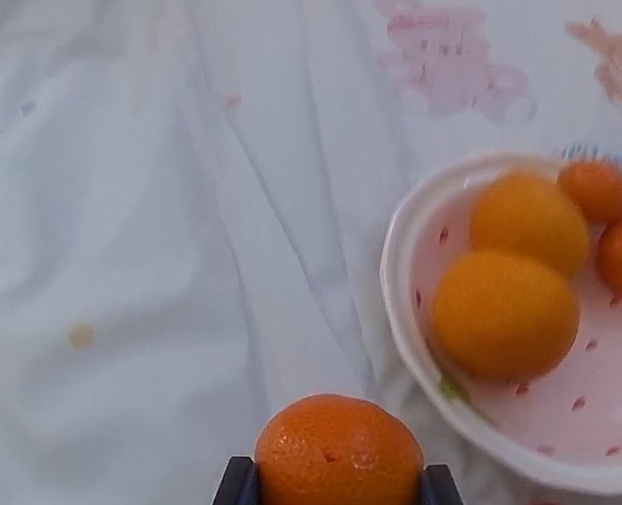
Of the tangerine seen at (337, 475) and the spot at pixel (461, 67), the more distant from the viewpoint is the spot at pixel (461, 67).
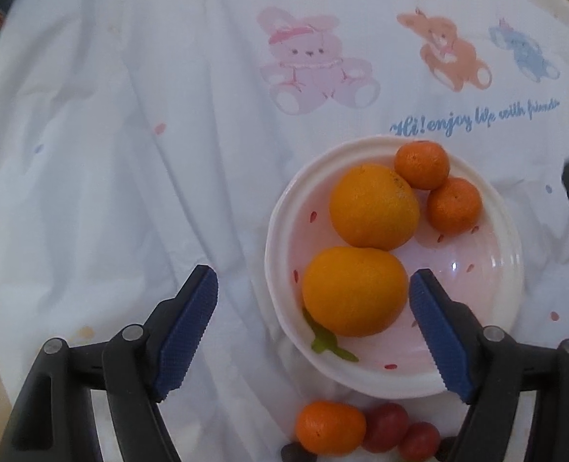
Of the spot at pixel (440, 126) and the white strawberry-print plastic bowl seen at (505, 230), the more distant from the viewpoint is the spot at pixel (440, 126).
